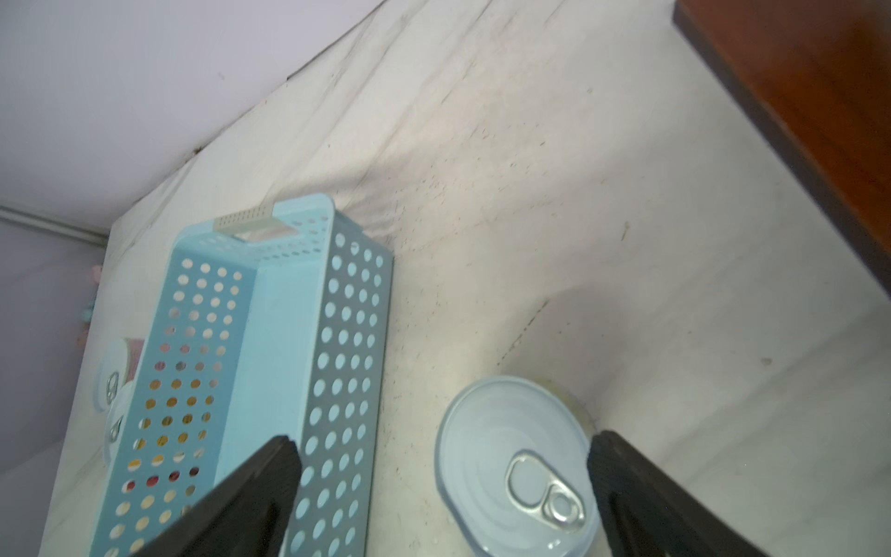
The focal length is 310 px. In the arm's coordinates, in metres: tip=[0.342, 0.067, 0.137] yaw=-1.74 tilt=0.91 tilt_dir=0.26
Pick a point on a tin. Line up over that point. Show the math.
Tin: pixel (505, 424)
Going straight down, the gripper lands at: (504, 430)
Error right in the picture: about 0.001 m
Error up in the picture: about 0.002 m
Picture right, in the arm's axes = (cos(yaw), sin(yaw)) = (cos(-1.74), sin(-1.74)) = (-0.168, -0.986)
Picture up, in the arm's axes = (-sin(yaw), cos(yaw)) = (0.986, -0.168)
Move = error right * picture right + error up * picture up = 0.001 * (-0.168, -0.986) + 0.002 * (0.986, -0.168) = (0.002, -0.001) m
Target = tip + move = (0.342, 0.067) + (0.002, -0.001) = (0.344, 0.066) m
Length of the move = sqrt(0.002^2 + (-0.001)^2) = 0.002 m
Already lined up (within 0.02 m)? 0.002 < 0.02, so yes
